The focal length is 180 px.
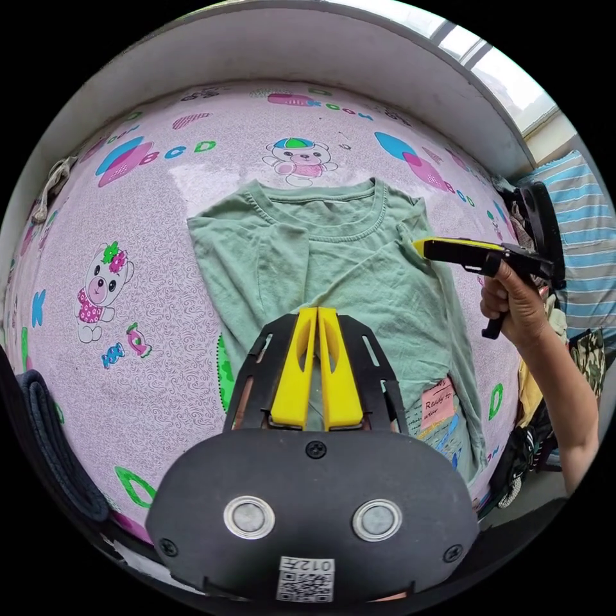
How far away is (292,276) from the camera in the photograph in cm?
18.2

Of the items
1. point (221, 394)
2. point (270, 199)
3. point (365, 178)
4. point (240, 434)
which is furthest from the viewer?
point (365, 178)

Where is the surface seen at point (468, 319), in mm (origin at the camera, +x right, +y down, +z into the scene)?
(296, 12, 258)

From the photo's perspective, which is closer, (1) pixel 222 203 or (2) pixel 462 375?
(1) pixel 222 203

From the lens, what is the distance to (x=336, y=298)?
0.199 meters

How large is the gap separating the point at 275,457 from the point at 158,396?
0.188 metres

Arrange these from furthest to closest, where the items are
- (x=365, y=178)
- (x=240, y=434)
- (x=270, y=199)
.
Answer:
1. (x=365, y=178)
2. (x=270, y=199)
3. (x=240, y=434)

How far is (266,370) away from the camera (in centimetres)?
7.9

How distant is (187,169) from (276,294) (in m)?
0.262

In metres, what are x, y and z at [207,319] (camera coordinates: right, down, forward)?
(-0.105, 0.007, 0.170)

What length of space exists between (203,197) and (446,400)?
461mm

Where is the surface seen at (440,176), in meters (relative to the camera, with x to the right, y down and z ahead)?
(0.363, -0.377, 0.333)

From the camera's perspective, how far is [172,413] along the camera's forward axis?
145 millimetres

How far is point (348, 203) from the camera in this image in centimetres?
22.8

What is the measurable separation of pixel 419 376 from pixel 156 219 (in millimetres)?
404

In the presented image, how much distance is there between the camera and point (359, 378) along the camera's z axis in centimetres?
7.6

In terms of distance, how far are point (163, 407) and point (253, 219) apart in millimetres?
239

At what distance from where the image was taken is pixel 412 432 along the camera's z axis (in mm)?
193

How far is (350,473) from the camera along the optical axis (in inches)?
1.56

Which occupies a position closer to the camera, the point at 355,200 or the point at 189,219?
the point at 189,219

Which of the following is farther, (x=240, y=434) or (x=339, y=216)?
(x=339, y=216)

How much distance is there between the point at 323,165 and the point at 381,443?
34.2 cm

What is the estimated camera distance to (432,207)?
0.939 ft
